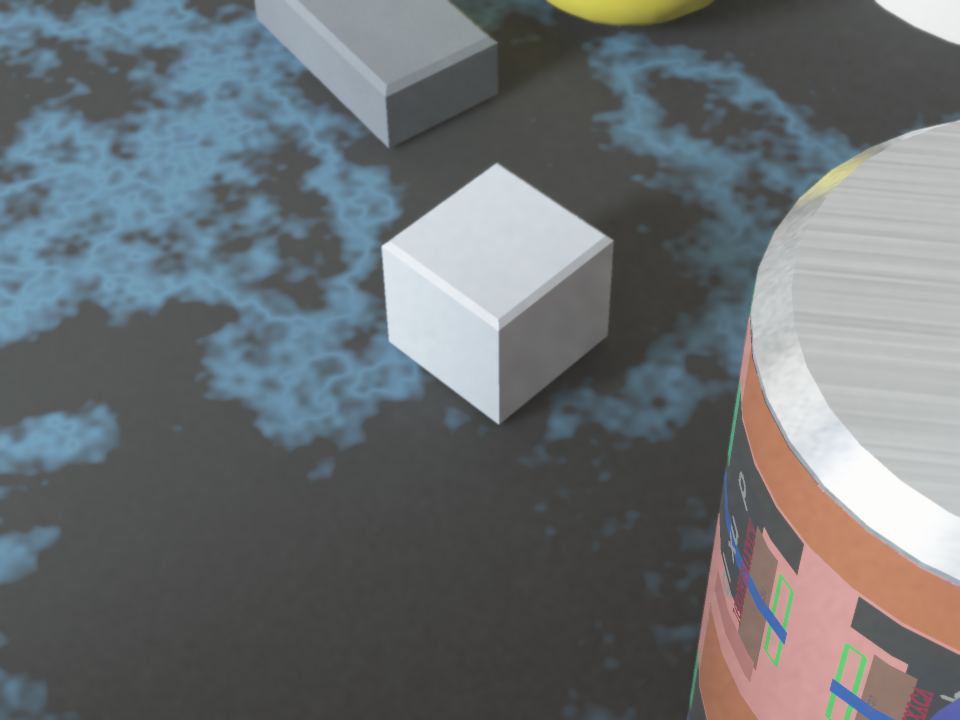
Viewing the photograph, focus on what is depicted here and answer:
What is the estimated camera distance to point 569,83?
1.273 ft

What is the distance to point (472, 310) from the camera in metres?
0.310

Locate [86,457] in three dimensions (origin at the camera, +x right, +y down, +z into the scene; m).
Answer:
(-0.071, 0.018, 0.324)

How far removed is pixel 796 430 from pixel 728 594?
4.3 cm

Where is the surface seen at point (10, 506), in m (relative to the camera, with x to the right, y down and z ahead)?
(-0.083, 0.026, 0.318)

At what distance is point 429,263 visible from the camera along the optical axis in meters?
0.316

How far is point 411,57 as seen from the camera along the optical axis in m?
0.368

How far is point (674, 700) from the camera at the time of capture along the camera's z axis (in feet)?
0.956

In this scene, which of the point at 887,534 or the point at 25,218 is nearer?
the point at 887,534

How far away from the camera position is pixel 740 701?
233 millimetres

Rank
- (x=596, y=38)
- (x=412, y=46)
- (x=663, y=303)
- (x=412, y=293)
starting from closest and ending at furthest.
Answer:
(x=412, y=293)
(x=663, y=303)
(x=412, y=46)
(x=596, y=38)

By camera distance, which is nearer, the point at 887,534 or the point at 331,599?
the point at 887,534

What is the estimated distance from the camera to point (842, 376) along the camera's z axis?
192mm

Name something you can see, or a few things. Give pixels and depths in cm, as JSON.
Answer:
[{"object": "block", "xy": [498, 291], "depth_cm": 31.1}]

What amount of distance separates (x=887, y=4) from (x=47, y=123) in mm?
186

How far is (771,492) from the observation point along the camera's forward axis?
201 millimetres

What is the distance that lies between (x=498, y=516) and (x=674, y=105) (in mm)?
113
